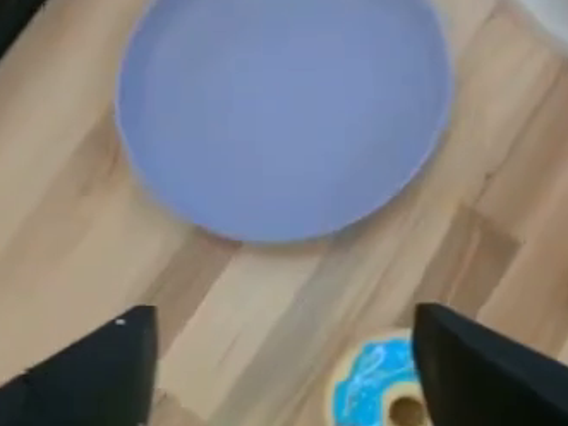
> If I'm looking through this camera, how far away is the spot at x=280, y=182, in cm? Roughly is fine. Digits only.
33
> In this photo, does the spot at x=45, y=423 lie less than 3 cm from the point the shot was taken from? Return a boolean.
false
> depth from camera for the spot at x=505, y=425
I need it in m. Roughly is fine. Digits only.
0.08
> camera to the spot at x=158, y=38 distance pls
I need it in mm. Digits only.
351
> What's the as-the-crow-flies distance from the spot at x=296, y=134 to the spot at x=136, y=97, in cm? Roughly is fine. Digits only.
10
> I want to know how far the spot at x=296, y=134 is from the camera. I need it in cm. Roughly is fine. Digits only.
34
